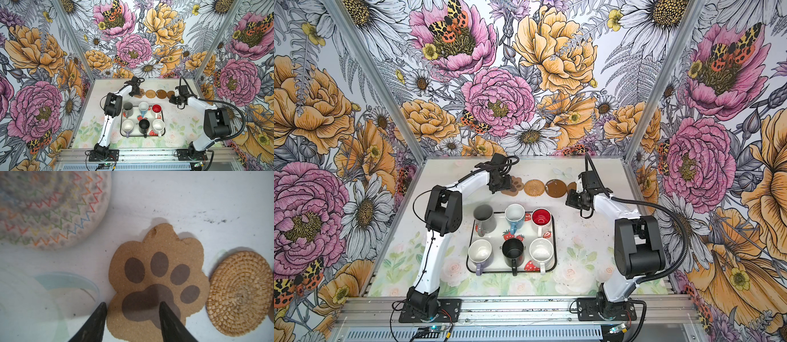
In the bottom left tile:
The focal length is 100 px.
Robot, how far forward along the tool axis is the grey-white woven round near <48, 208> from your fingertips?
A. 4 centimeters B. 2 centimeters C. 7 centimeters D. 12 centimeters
B
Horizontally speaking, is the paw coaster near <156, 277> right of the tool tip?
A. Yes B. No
A
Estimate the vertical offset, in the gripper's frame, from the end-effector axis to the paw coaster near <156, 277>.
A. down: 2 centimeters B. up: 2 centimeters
B
